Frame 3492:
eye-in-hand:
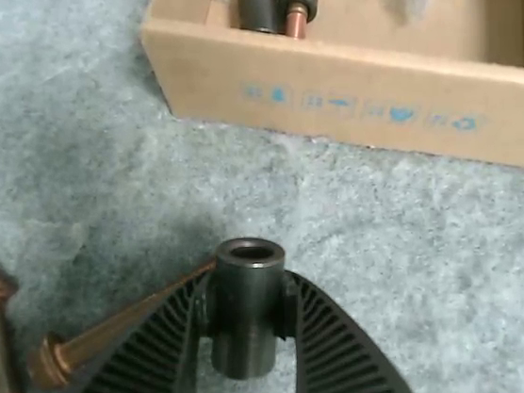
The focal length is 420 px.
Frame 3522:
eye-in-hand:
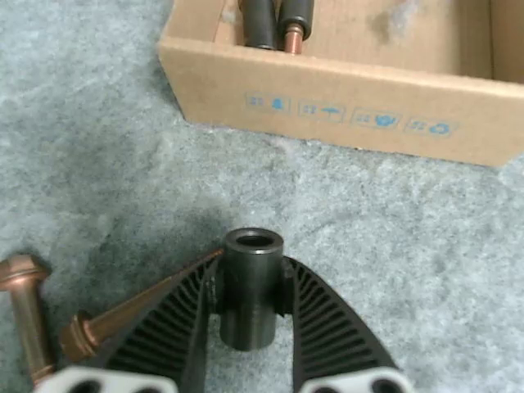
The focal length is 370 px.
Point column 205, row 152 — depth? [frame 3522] It's 17.5 centimeters away.
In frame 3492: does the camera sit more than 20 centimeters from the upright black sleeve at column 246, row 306 no
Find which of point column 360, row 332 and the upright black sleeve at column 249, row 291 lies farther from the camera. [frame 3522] The upright black sleeve at column 249, row 291 lies farther out.
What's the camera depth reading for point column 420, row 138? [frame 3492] The depth is 16.2 centimeters.
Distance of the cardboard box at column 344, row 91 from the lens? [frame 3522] I'd say 13.9 centimeters.
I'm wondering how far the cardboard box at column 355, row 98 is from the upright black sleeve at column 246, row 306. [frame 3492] Somewhere around 8.1 centimeters.
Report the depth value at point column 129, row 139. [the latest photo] Close to 17.8 centimeters.
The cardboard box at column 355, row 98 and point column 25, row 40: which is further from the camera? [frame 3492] Point column 25, row 40 is further.
